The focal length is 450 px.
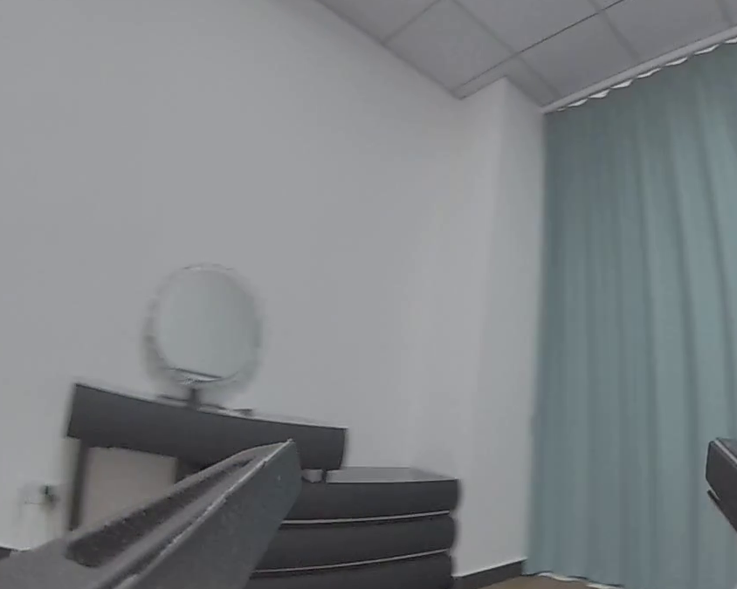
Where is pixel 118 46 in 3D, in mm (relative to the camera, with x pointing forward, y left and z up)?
(1793, 1170, 1026)

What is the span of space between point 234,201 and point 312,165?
453 millimetres

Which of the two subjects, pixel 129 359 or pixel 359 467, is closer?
pixel 129 359

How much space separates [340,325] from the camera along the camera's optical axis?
2279mm

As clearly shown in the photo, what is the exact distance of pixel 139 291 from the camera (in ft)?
5.95

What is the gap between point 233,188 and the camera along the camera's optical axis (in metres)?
2.06

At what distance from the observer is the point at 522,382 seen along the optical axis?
235.2 centimetres

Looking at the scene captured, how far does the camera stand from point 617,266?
7.008 feet

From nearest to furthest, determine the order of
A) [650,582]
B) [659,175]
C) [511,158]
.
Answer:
[650,582]
[659,175]
[511,158]

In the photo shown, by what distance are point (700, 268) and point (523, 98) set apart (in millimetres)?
1657

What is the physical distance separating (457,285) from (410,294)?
0.26 m

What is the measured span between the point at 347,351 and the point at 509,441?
3.105ft

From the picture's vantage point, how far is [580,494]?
204.1cm

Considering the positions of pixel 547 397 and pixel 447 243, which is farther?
pixel 447 243

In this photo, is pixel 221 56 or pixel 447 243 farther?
pixel 447 243

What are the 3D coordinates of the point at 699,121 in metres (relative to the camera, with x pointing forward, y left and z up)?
(1.841, -1.711, 0.904)

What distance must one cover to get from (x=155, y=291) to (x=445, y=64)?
211.9 centimetres

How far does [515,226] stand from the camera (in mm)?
2487

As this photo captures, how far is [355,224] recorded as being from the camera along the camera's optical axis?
2390 mm

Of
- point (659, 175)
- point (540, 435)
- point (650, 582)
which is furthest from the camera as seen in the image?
point (540, 435)

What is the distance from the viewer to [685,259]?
180.4 cm

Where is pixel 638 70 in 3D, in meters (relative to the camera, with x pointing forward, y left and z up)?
(2.200, -1.595, 1.374)

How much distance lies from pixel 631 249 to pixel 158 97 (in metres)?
2.41
